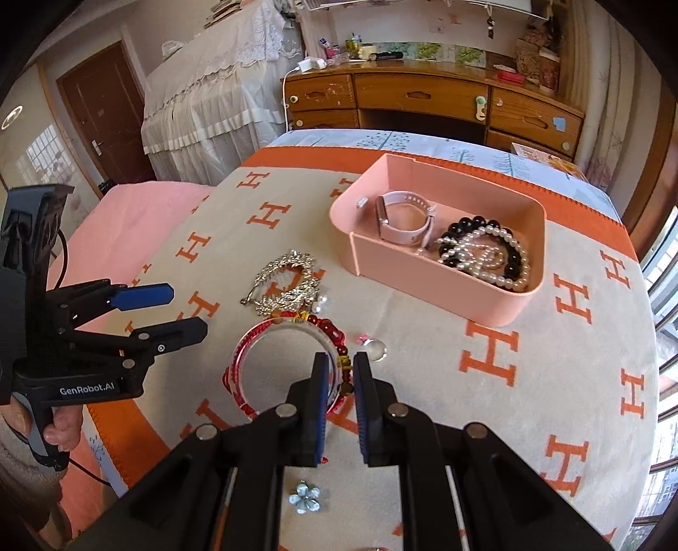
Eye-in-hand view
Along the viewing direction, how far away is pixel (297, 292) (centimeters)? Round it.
~21 centimeters
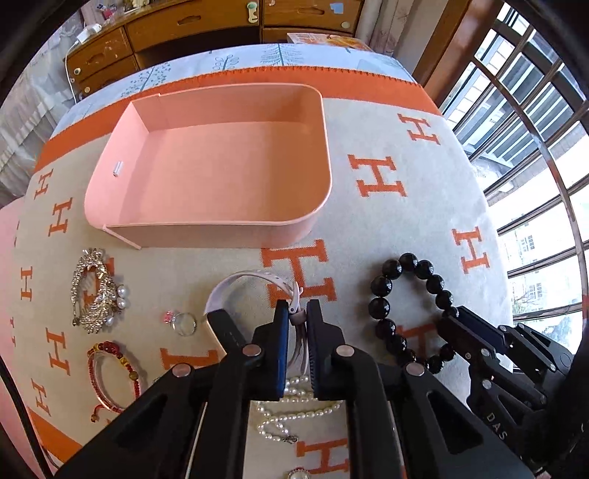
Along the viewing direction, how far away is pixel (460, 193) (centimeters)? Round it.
~19 centimeters
